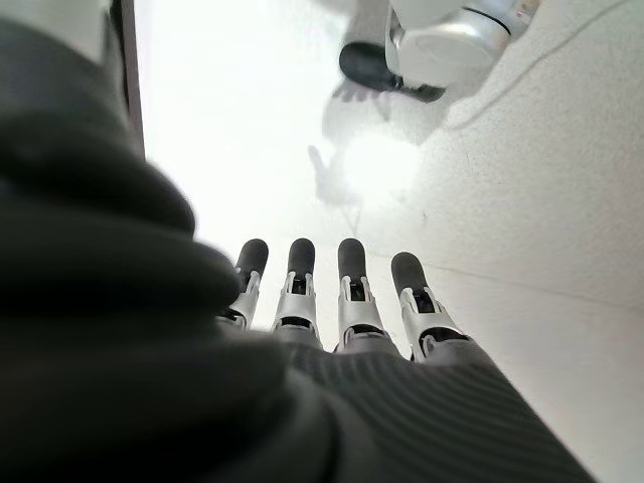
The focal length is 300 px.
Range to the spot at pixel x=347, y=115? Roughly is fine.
541 mm or so.
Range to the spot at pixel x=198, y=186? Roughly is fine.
Its depth is about 626 mm.
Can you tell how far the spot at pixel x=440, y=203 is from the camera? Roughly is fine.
574 mm.
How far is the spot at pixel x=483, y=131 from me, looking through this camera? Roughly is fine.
Roughly 514 mm from the viewpoint.
